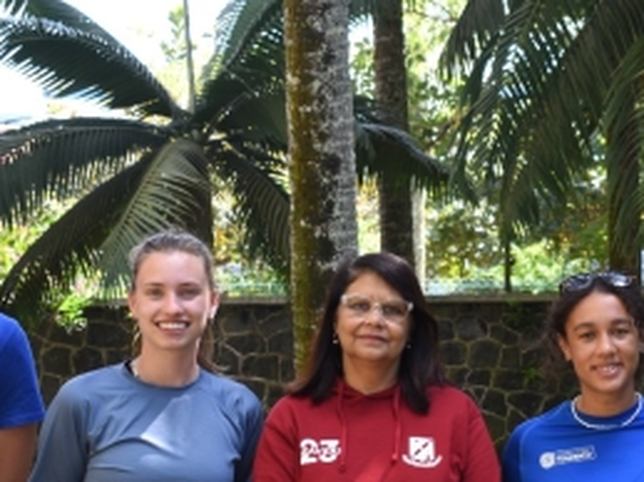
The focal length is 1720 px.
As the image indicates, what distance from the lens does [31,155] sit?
48.8ft

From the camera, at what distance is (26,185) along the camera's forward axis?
48.7 feet

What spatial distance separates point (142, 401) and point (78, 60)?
37.3 feet

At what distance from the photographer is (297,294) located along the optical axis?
25.6 feet

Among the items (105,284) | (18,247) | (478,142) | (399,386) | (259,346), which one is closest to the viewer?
(399,386)

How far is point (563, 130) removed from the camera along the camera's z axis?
11242 millimetres

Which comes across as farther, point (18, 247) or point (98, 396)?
point (18, 247)

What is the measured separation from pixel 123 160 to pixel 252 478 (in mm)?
11788

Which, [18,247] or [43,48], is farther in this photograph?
[18,247]

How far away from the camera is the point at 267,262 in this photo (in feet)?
52.0

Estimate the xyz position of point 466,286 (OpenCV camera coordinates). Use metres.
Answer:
(1.58, 0.50, 18.83)

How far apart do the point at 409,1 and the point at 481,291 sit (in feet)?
19.9

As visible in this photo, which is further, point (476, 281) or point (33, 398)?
point (476, 281)

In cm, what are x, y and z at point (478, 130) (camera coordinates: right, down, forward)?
(100, -71, 1099)

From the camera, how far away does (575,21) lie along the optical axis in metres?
11.3

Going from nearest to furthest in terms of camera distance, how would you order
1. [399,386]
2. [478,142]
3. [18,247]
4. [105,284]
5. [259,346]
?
[399,386], [478,142], [105,284], [259,346], [18,247]

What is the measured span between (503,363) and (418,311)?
528 inches

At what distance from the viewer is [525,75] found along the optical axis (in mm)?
10953

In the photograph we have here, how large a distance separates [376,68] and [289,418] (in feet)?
29.9

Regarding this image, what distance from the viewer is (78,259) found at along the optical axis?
1520 cm

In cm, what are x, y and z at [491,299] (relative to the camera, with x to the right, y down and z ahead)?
(170, 58, 1720)

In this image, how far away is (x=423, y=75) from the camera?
3073cm

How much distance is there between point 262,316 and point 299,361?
10.2 m
